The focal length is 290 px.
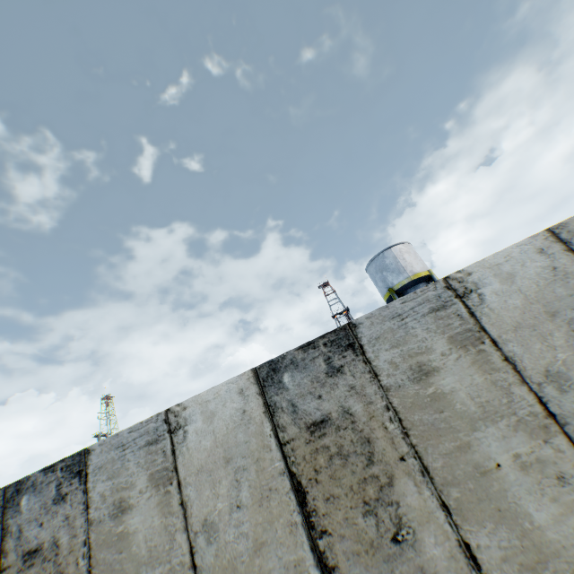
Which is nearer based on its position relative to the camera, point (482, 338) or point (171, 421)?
point (482, 338)

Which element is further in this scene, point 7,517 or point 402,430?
point 7,517

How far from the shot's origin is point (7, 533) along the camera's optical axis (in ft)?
11.5

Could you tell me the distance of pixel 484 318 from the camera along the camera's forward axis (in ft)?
9.87

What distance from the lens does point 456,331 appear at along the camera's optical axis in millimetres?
3035

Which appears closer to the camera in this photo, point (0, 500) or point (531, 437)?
point (531, 437)

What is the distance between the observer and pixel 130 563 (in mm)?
3027

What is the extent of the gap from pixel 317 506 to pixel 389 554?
27.5 inches

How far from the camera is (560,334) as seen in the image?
278cm

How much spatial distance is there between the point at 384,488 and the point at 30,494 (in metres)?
4.31

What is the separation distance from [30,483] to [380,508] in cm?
430

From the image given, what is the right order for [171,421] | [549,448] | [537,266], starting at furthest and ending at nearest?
[171,421] > [537,266] > [549,448]

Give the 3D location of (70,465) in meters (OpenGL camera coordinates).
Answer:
(-2.74, -2.26, -3.63)

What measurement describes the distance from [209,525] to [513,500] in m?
2.85

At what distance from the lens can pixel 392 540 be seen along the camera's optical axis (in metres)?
2.54

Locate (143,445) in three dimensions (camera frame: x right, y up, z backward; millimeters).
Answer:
(-1745, -1919, -3479)

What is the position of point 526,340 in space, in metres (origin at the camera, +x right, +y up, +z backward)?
(2.37, -0.53, -2.84)

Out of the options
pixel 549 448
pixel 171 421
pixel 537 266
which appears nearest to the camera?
pixel 549 448

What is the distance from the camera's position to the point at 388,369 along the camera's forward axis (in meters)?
3.07

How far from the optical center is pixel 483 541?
2385mm

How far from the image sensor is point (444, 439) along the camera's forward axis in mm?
2713

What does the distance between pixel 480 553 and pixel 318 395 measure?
1780mm

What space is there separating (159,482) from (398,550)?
2545 mm
